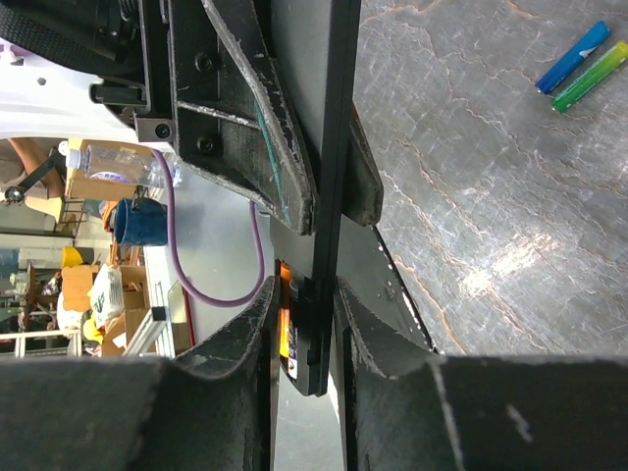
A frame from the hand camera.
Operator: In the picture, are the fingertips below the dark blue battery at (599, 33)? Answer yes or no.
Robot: Yes.
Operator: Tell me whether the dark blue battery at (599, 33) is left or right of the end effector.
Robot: Right.
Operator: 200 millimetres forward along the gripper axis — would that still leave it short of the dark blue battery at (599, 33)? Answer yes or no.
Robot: No.
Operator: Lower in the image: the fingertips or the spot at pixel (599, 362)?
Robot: The spot at pixel (599, 362).
